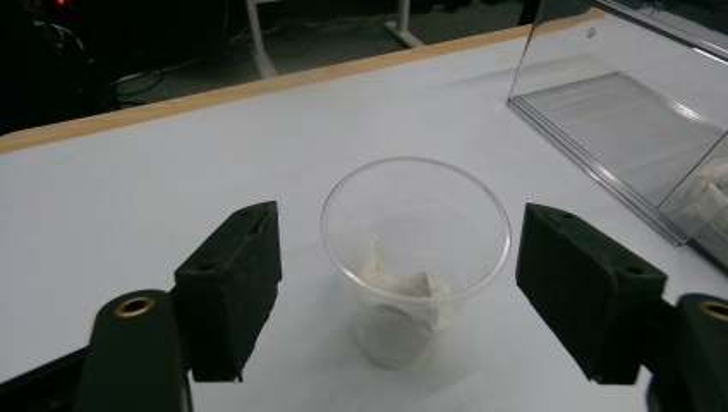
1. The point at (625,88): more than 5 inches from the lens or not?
yes
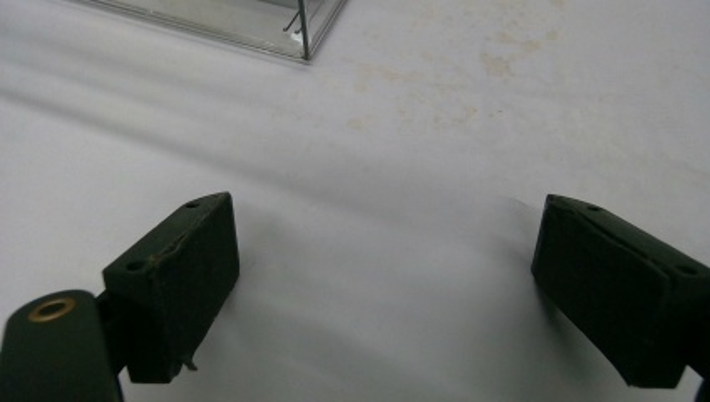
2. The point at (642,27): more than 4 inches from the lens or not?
yes
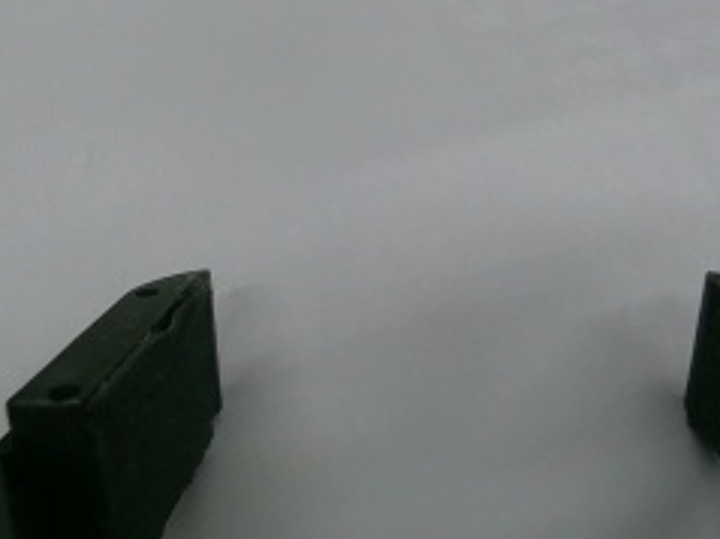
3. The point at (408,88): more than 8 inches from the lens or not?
no
